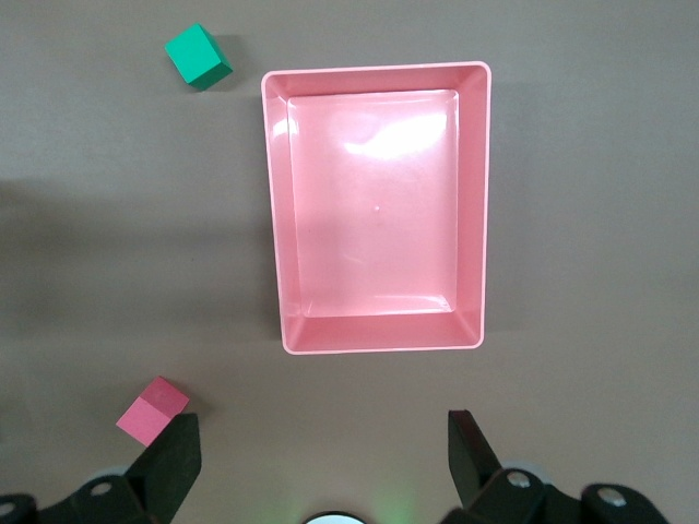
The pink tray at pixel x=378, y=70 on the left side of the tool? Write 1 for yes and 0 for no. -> 0
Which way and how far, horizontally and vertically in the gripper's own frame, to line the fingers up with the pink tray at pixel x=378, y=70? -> Right: 42 millimetres and up: 230 millimetres.
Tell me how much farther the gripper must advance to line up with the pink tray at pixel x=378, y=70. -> 309 millimetres.
